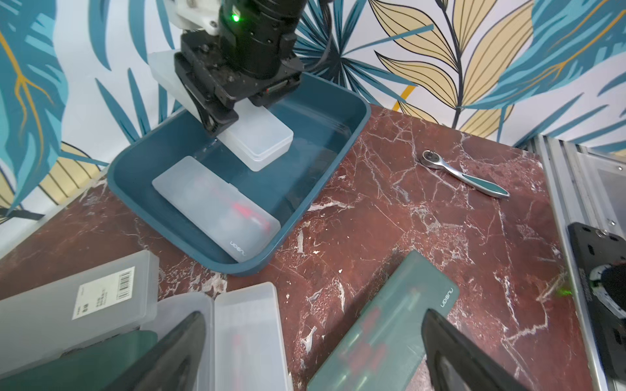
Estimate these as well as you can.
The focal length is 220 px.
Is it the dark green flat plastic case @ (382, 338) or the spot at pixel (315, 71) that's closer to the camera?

the dark green flat plastic case @ (382, 338)

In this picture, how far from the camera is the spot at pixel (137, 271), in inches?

9.5 in

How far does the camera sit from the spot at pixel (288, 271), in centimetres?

29.3 cm

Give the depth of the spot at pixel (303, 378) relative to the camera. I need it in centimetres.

23.5 cm

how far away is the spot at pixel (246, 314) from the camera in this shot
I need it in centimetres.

24.3 cm

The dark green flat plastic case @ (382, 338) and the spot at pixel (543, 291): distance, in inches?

9.6 in

